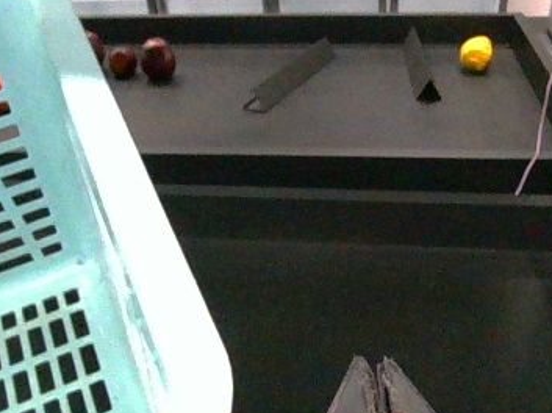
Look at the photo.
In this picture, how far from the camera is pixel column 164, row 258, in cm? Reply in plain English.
From the viewpoint of this photo, pixel column 164, row 258 is 19.3 cm away.
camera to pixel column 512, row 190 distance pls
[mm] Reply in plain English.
From the lens, pixel column 512, row 190 is about 868 mm away.
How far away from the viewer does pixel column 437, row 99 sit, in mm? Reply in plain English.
The camera sees pixel column 437, row 99 at a depth of 1211 mm.
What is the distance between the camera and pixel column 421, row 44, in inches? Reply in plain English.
From the viewpoint of this photo, pixel column 421, row 44 is 59.0 in away.
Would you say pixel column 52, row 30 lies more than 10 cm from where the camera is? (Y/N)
Y.
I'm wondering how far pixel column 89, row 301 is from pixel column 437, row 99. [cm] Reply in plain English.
Taking depth into account, pixel column 437, row 99 and pixel column 89, row 301 are 95.3 cm apart.
